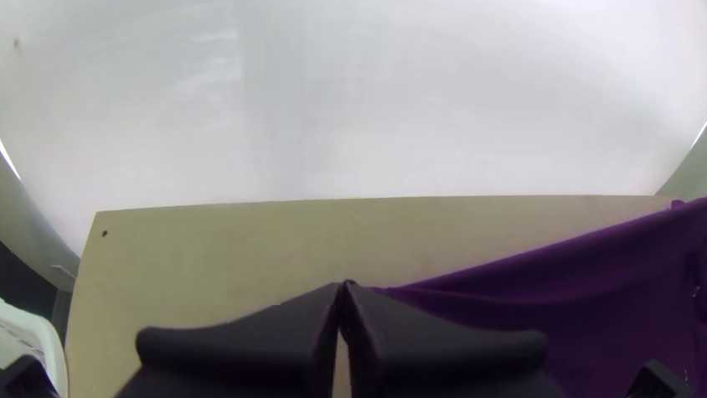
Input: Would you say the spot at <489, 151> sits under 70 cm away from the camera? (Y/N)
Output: Y
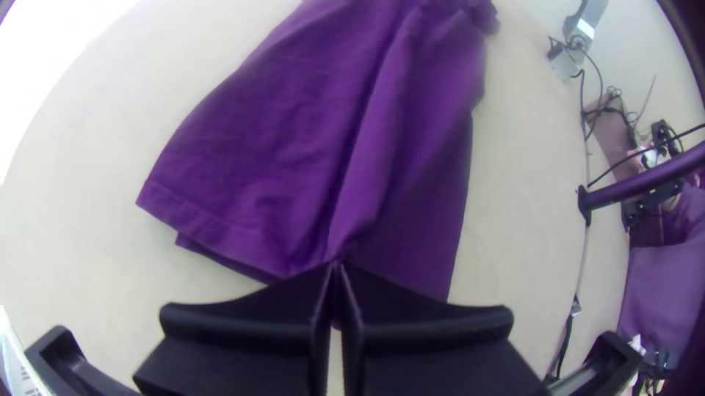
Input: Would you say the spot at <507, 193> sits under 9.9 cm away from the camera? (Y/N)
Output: N
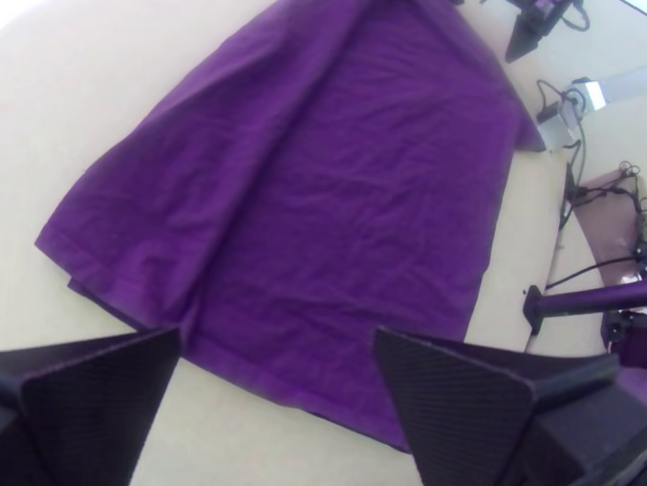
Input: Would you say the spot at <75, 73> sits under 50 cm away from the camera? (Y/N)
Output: Y
